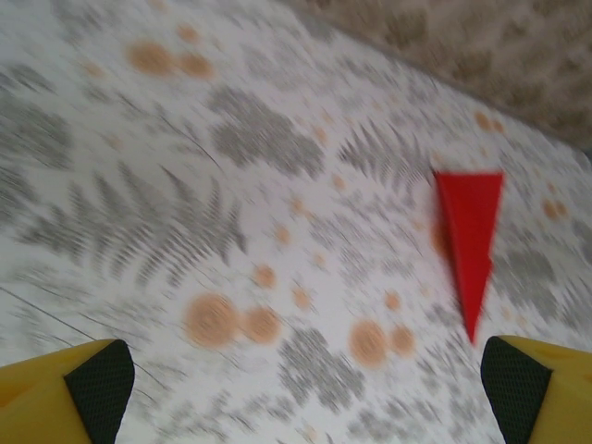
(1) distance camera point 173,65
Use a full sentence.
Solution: From where the picture was taken, point 173,65 is about 0.336 meters away.
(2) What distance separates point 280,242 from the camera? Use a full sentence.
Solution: Point 280,242 sits 0.324 meters from the camera.
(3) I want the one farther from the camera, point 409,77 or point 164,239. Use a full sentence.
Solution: Between point 409,77 and point 164,239, the more distant from the lens is point 409,77.
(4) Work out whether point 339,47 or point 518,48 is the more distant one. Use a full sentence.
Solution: Of point 339,47 and point 518,48, the more remote from the camera is point 518,48.
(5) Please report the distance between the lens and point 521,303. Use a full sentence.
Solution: Along the camera's viewing axis, point 521,303 is 0.460 meters out.
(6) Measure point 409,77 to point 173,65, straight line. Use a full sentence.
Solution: distance from point 409,77 to point 173,65 is roughly 0.340 meters
